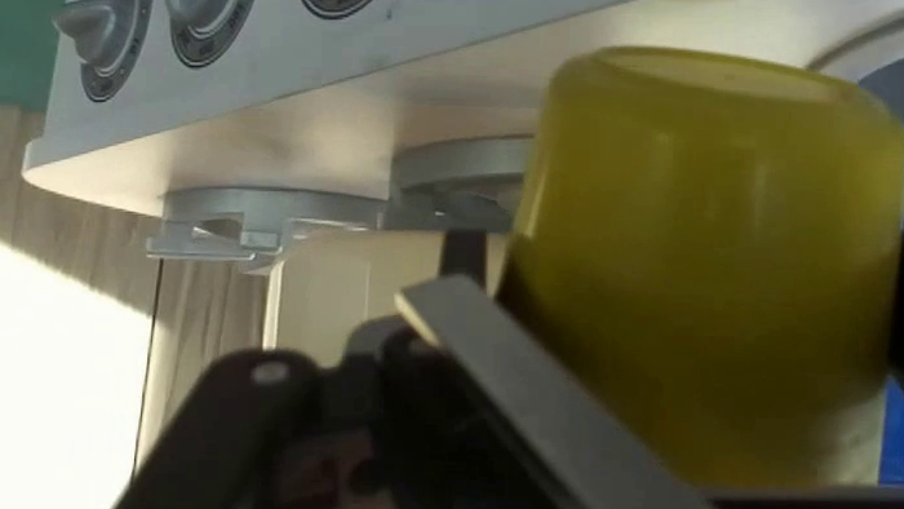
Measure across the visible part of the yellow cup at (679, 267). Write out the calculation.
True span ≈ 5.3 cm
Edge pixels: (509, 251), (892, 288)
Span in the image = sqrt((892 - 509)^2 + (288 - 251)^2) = 385 px
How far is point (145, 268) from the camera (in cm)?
201.9
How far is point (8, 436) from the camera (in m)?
1.813
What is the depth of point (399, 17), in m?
0.218
